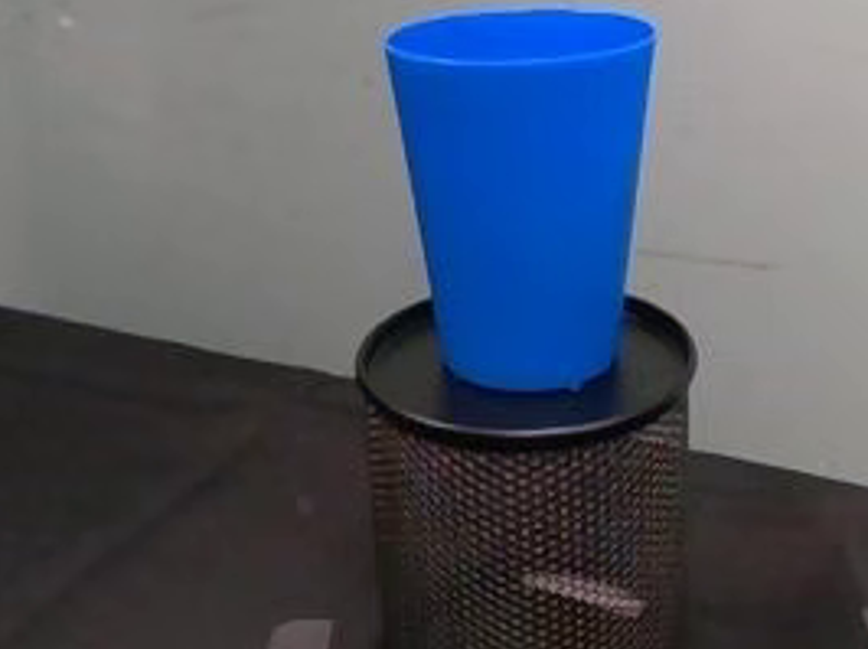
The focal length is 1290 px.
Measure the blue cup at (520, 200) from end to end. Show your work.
Real size: about 9.5 cm
Edge pixels: (520, 11), (520, 389)
Size in the image = 389 - 11 = 378 px
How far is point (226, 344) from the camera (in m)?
0.958
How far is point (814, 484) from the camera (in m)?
0.433
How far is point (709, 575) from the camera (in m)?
0.390
